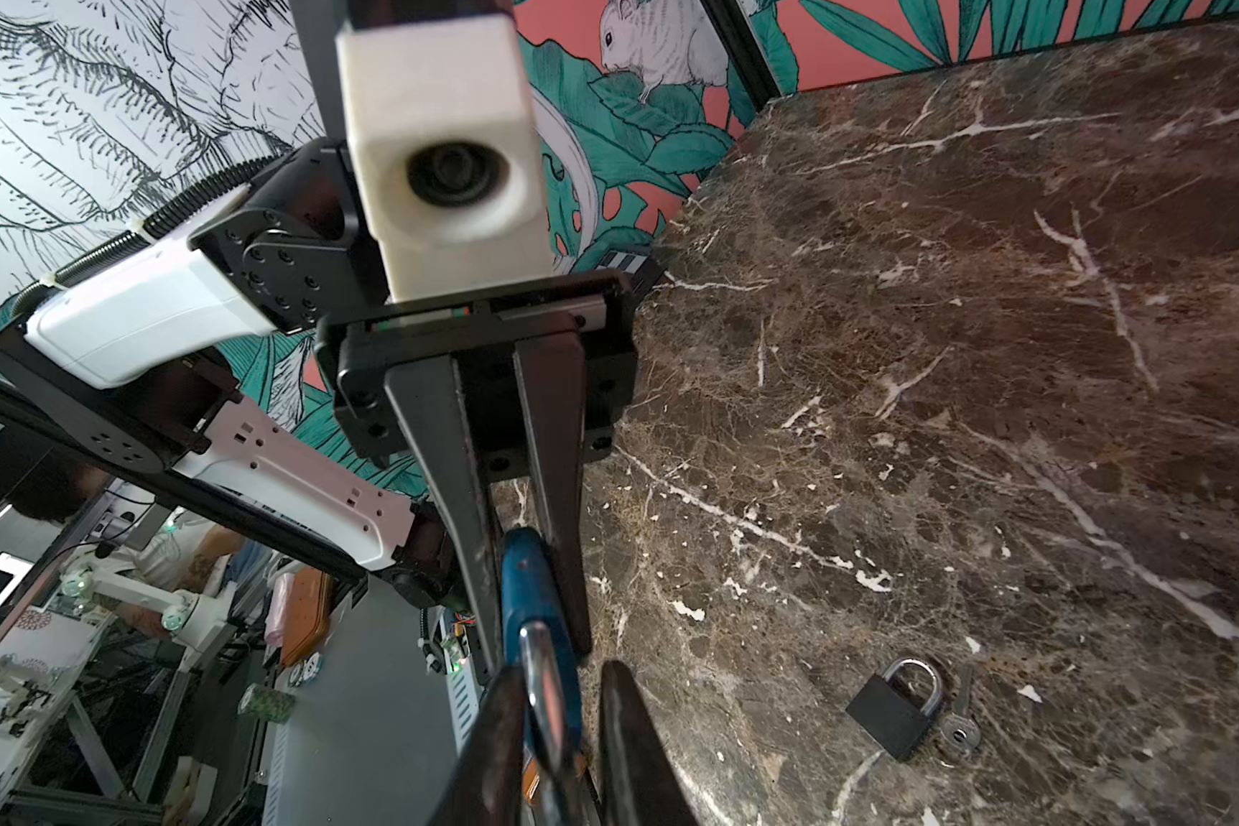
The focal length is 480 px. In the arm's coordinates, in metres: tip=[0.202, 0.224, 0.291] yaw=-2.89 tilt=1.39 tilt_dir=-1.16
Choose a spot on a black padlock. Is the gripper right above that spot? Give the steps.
Black padlock: at (885, 713)
Going straight down, the gripper lands: below the image
Error right in the image: about 0.018 m
Error up in the image: about 0.062 m
Image right, in the arm's axes = (cos(yaw), sin(yaw)) = (cos(-2.89), sin(-2.89)) = (-0.969, -0.249)
Image up, in the arm's axes = (-sin(yaw), cos(yaw)) = (0.249, -0.969)
Move = error right * image right + error up * image up = 0.018 * (-0.969, -0.249) + 0.062 * (0.249, -0.969) = (-0.002, -0.065) m
Target = tip + move = (0.202, 0.224) + (-0.002, -0.065) = (0.200, 0.159) m
Distance to move = sqrt((-0.002)^2 + (-0.065)^2) = 0.065 m
Lined up (within 0.02 m)? 0.065 >= 0.02, so no
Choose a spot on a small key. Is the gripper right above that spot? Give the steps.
Small key: at (962, 734)
Going straight down, the gripper lands: below the image
Error right in the image: about 0.048 m
Error up in the image: about 0.049 m
Image right, in the arm's axes = (cos(yaw), sin(yaw)) = (cos(-2.89), sin(-2.89)) = (-0.969, -0.249)
Image up, in the arm's axes = (-sin(yaw), cos(yaw)) = (0.249, -0.969)
Move = error right * image right + error up * image up = 0.048 * (-0.969, -0.249) + 0.049 * (0.249, -0.969) = (-0.034, -0.059) m
Target = tip + move = (0.202, 0.224) + (-0.034, -0.059) = (0.168, 0.165) m
Distance to move = sqrt((-0.034)^2 + (-0.059)^2) = 0.068 m
Lined up (within 0.02 m)? 0.068 >= 0.02, so no
